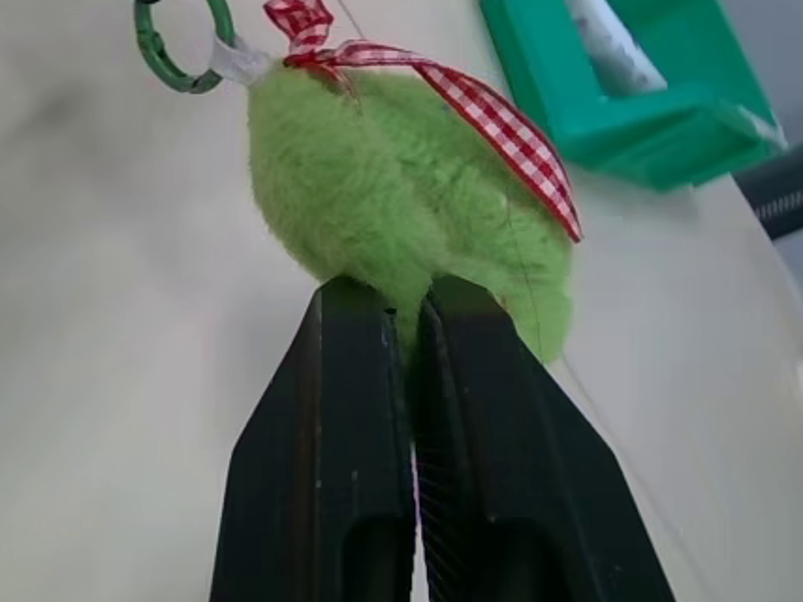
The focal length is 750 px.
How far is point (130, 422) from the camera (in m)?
0.16
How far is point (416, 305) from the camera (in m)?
0.09
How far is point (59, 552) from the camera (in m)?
0.14
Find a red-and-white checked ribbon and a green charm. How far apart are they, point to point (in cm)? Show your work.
Red-and-white checked ribbon: pixel (444, 96), depth ≈ 11.8 cm
Green charm: pixel (407, 200), depth ≈ 9.9 cm
Difference across the image ≈ 1.9 cm
Depth difference = 11.8 - 9.9 = 1.9 cm
Total distance = √(difference across the image² + depth difference²) = √(1.9² + 1.9²) = 2.7 cm
